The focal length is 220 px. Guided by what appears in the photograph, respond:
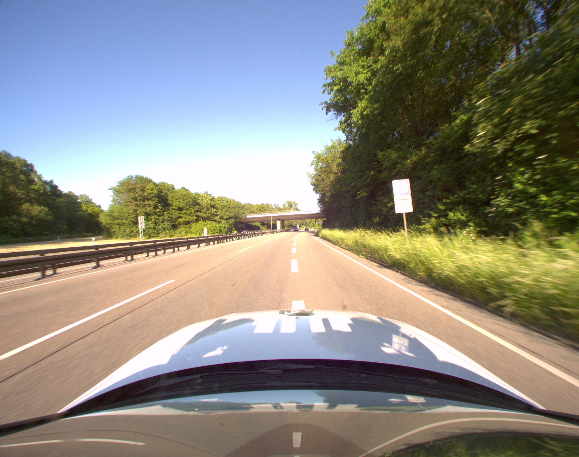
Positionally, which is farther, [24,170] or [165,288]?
[24,170]

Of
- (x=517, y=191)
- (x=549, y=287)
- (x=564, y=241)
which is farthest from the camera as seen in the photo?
(x=517, y=191)

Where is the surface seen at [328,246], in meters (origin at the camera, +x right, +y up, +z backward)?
(2.91, -1.54, -17.97)

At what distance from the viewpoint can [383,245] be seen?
8.18 m

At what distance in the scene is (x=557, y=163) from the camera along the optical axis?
577cm

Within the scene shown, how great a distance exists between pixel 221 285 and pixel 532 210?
9.11 meters

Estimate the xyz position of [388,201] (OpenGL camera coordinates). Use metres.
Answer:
(6.88, 1.83, -15.76)

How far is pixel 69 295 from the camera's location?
4957 millimetres

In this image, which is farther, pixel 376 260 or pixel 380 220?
pixel 380 220

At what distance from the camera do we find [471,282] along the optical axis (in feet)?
14.5

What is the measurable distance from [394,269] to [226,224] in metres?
74.3

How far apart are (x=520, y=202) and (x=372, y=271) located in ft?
15.3

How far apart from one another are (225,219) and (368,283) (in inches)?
3021

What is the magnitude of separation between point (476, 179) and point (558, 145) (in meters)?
2.81

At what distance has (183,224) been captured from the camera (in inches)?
2575

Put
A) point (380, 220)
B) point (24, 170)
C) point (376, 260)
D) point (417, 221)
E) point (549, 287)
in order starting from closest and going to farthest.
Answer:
point (549, 287) < point (376, 260) < point (417, 221) < point (380, 220) < point (24, 170)

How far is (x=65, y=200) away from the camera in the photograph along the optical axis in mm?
79177

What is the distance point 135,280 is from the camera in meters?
6.47

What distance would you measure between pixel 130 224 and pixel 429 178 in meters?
63.0

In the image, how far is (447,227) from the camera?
9.98 m

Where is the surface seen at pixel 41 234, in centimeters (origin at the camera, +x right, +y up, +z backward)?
(-5910, -166, -5075)

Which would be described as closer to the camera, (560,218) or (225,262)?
(560,218)

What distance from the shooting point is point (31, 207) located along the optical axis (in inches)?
2018
